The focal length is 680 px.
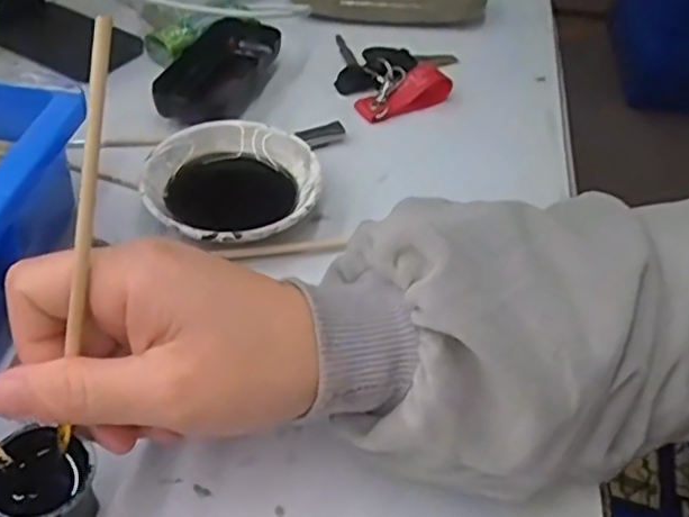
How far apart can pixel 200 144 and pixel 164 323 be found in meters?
0.20

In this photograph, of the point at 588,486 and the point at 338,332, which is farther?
the point at 588,486

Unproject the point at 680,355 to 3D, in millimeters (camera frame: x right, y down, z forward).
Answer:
(133, 38, 275)

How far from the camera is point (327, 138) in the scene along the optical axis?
42.5cm

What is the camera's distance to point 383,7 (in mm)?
519

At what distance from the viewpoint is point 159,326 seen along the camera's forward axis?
20.6 cm

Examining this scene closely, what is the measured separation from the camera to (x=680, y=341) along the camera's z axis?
0.28 metres

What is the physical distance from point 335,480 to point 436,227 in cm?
10.8

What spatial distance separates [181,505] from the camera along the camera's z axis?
260 millimetres

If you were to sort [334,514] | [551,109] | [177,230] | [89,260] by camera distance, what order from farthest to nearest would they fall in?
1. [551,109]
2. [177,230]
3. [334,514]
4. [89,260]

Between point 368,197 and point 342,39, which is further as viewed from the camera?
point 342,39

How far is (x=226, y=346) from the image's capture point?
0.21m

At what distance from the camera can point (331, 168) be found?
404mm

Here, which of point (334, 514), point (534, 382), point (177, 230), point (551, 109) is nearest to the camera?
point (534, 382)

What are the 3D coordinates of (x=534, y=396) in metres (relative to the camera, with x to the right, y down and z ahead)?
(0.062, 0.045, 0.226)

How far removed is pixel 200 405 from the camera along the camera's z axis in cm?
20.8

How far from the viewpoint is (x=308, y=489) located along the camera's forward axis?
26.6 cm

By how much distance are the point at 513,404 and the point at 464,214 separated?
0.07 meters

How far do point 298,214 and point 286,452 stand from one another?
122mm

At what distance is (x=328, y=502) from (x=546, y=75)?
358mm

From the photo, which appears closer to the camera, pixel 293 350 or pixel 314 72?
pixel 293 350

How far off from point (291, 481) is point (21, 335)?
11.8cm

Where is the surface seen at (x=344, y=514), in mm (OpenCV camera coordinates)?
(0, 98, 260)
